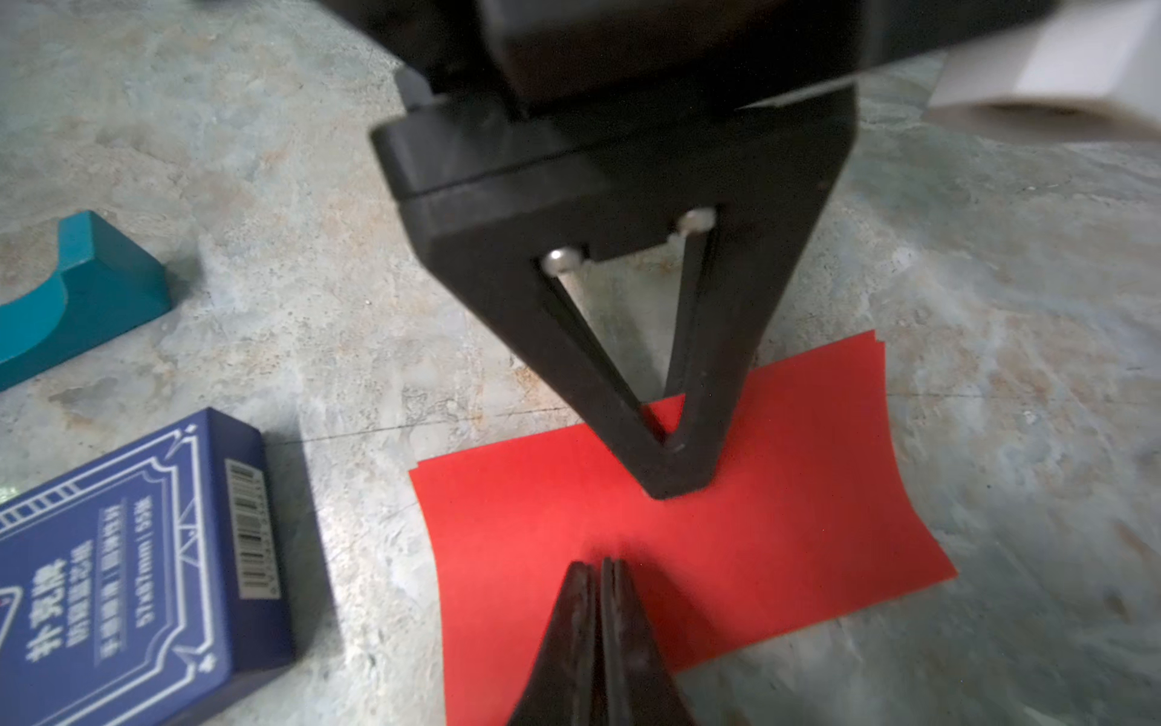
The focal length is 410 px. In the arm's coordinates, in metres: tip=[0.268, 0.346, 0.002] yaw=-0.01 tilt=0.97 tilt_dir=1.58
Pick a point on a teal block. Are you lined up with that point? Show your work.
Teal block: pixel (110, 308)
Spot straight below the gripper: (593, 591)
Offset right in the image ≈ -0.154 m
Offset up in the image ≈ 0.072 m
Image right, in the arm's axes = (cos(yaw), sin(yaw)) = (cos(-0.01), sin(-0.01)) = (1.000, -0.010)
Image up, in the arm's axes = (-sin(yaw), cos(yaw)) = (0.010, 1.000)
Move = offset right * image right + offset up * image up = -0.154 * (1.000, -0.010) + 0.072 * (0.010, 1.000) = (-0.153, 0.074) m
New position = tip + move = (0.268, 0.346) + (-0.153, 0.074) = (0.115, 0.420) m
Distance to move = sqrt((-0.153)^2 + 0.074^2) = 0.170 m
Lined up (within 0.02 m)? 0.170 >= 0.02, so no
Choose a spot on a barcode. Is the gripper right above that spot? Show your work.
Barcode: pixel (256, 561)
Spot straight below the gripper: (593, 591)
Offset right in the image ≈ -0.078 m
Offset up in the image ≈ 0.004 m
Image right, in the arm's axes = (cos(yaw), sin(yaw)) = (cos(-0.01), sin(-0.01)) = (1.000, -0.010)
Image up, in the arm's axes = (-sin(yaw), cos(yaw)) = (0.010, 1.000)
Move = offset right * image right + offset up * image up = -0.078 * (1.000, -0.010) + 0.004 * (0.010, 1.000) = (-0.078, 0.005) m
New position = tip + move = (0.268, 0.346) + (-0.078, 0.005) = (0.190, 0.351) m
Distance to move = sqrt((-0.078)^2 + 0.005^2) = 0.078 m
Lined up (within 0.02 m)? 0.078 >= 0.02, so no
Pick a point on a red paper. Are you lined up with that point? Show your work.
Red paper: pixel (800, 540)
Spot straight below the gripper: (593, 591)
Offset right in the image ≈ 0.051 m
Offset up in the image ≈ 0.011 m
Image right, in the arm's axes = (cos(yaw), sin(yaw)) = (cos(-0.01), sin(-0.01)) = (1.000, -0.010)
Image up, in the arm's axes = (-sin(yaw), cos(yaw)) = (0.010, 1.000)
Move = offset right * image right + offset up * image up = 0.051 * (1.000, -0.010) + 0.011 * (0.010, 1.000) = (0.051, 0.010) m
New position = tip + move = (0.268, 0.346) + (0.051, 0.010) = (0.319, 0.356) m
Distance to move = sqrt(0.051^2 + 0.010^2) = 0.052 m
Lined up (within 0.02 m)? 0.052 >= 0.02, so no
